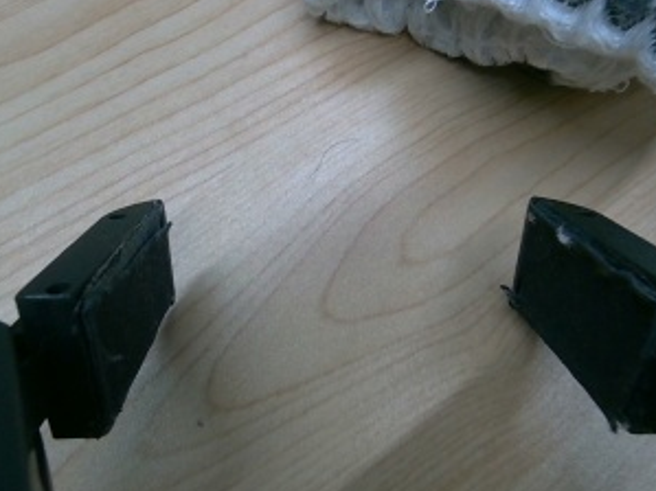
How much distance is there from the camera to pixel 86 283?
0.066 meters

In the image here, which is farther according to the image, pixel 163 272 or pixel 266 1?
pixel 266 1

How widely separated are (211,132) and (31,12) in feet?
0.248

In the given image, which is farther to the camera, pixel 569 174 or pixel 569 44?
pixel 569 174

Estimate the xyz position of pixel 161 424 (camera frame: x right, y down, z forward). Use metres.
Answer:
(-0.034, 0.036, 0.095)

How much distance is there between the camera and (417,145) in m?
0.120

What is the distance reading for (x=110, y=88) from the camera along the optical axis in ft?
0.422

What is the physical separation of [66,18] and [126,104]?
0.133ft

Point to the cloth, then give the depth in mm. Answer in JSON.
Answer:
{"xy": [571, 29], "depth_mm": 92}

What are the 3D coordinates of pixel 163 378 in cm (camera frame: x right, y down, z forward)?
(-3.5, 2.8, 9.9)

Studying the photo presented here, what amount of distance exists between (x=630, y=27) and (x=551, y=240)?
4.1cm

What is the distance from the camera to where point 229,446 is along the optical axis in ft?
0.306

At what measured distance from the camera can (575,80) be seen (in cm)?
10.8

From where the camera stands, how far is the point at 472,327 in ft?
0.335

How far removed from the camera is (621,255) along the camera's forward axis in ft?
0.235

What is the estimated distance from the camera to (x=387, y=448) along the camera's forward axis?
9.3 cm

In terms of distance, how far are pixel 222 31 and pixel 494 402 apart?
0.120m

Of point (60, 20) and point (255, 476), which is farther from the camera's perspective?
point (60, 20)
